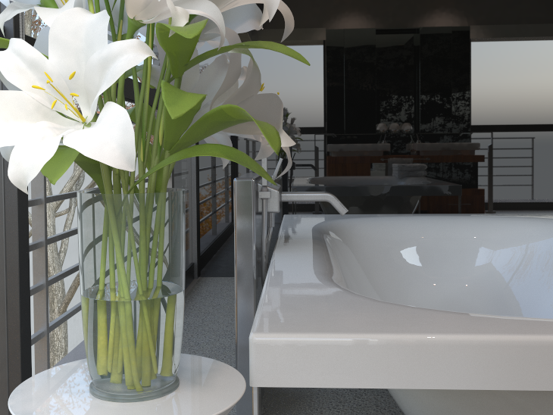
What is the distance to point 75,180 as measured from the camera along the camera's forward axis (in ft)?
33.1

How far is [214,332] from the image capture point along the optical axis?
2.96 m

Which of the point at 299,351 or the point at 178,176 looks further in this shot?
the point at 178,176

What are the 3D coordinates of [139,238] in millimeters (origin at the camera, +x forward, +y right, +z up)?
(823, -169, -37)

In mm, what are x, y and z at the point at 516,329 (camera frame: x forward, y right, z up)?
(1088, 379, -192)

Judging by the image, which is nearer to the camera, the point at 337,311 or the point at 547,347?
the point at 547,347

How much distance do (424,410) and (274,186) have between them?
31.9 inches

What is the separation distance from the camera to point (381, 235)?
9.08 ft

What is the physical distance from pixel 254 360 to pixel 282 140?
41cm

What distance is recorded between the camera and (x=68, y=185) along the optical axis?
994cm

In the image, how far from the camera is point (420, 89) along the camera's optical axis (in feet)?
13.4

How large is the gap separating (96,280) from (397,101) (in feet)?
11.4

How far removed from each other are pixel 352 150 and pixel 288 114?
453mm

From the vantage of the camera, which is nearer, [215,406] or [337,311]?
[215,406]

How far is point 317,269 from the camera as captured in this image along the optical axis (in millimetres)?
1622

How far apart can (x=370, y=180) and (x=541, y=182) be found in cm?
103

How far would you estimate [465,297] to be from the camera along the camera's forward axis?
2730mm

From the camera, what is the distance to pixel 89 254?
0.84 meters

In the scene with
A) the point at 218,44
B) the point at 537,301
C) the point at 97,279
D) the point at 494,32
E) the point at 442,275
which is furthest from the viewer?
the point at 494,32

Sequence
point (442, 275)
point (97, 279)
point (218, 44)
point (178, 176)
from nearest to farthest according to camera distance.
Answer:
point (97, 279)
point (218, 44)
point (442, 275)
point (178, 176)

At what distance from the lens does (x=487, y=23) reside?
13.2 feet

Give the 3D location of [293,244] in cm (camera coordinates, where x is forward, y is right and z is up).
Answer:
(206, 5, -11)

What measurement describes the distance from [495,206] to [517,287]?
154cm
